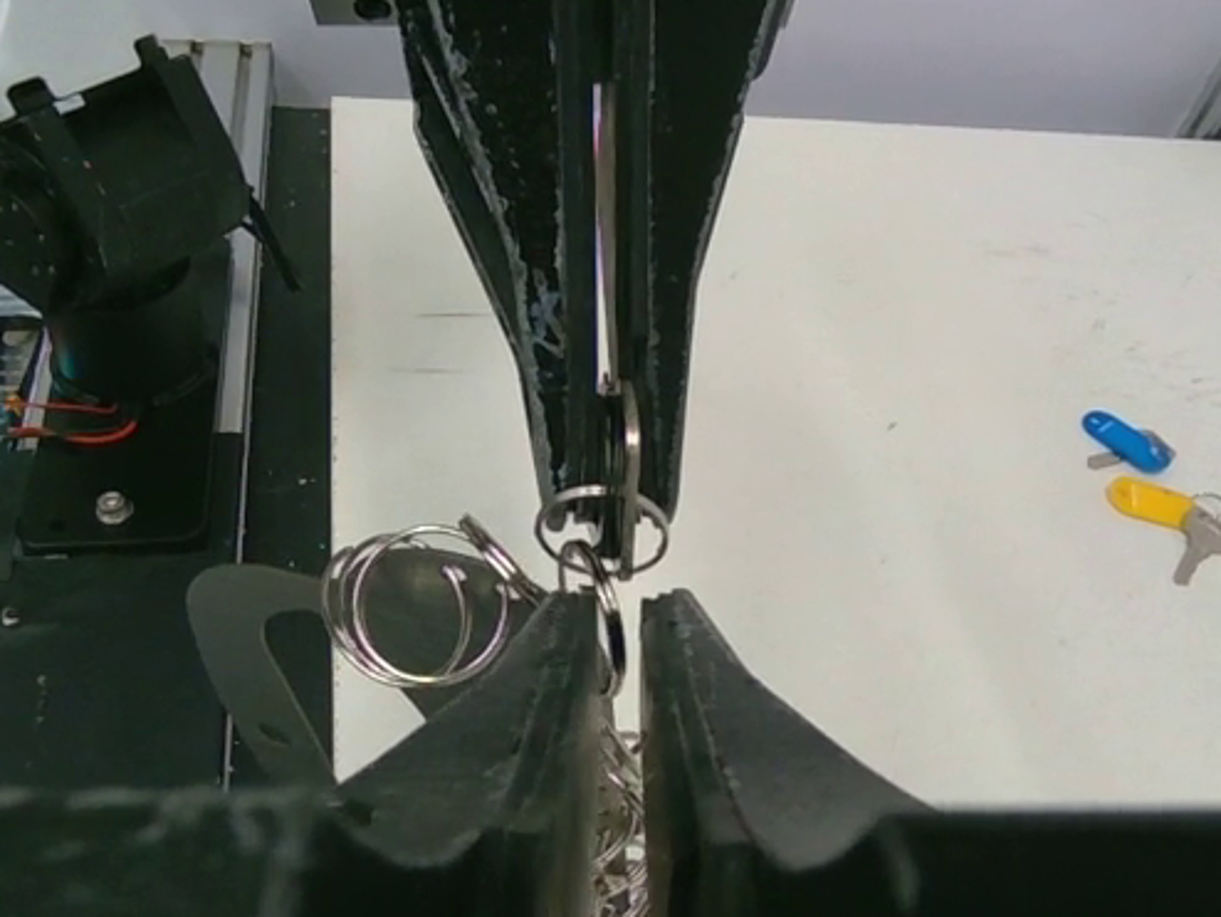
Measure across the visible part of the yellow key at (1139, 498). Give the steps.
True span ~ 4.0 cm
Endpoints: (1107, 488), (1184, 514)
Span in pixels = sqrt((1184 - 1107)**2 + (514 - 488)**2) = 81 px
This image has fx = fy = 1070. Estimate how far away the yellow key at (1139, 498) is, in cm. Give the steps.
Depth = focal length * true span / span in pixels = 1070 * 4.0 / 81 = 52.8 cm
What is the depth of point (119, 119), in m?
0.38
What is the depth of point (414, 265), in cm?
56.9
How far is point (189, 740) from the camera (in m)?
0.37
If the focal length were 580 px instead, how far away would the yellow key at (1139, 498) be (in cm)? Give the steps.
Depth = focal length * true span / span in pixels = 580 * 4.0 / 81 = 28.6 cm
